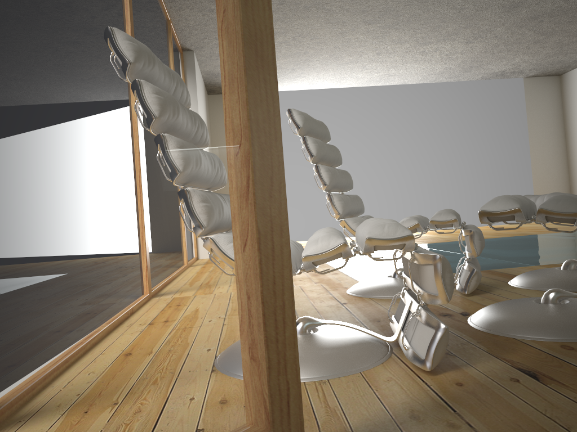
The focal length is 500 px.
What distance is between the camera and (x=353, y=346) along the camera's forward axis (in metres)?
1.41

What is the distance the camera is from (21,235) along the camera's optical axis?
1.76ft

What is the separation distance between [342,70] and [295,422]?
678cm

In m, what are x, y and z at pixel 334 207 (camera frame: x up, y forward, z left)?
(-0.03, 2.44, -0.22)

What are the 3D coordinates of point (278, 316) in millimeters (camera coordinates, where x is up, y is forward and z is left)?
(-190, 819, 16)

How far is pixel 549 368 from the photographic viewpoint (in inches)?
48.5

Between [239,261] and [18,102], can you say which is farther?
[239,261]

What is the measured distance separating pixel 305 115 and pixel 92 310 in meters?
2.10

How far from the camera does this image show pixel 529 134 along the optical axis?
8.41 m

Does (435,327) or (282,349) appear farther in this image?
(435,327)

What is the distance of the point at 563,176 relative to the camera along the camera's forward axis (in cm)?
844

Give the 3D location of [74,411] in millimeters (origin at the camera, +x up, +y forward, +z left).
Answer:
(-239, 566, 242)

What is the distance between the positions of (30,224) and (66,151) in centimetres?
9

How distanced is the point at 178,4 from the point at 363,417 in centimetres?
85

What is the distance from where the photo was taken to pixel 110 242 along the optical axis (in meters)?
0.62

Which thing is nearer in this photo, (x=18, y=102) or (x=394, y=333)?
(x=18, y=102)

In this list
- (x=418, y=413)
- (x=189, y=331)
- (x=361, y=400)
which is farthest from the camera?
(x=361, y=400)

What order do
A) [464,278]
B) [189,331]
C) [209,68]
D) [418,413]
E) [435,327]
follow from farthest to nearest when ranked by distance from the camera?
[464,278]
[435,327]
[418,413]
[209,68]
[189,331]

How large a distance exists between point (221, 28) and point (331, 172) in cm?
174

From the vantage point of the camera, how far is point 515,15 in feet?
18.2

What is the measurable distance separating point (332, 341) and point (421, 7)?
455cm

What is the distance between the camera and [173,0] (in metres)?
0.72

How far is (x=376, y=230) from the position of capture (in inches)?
50.2
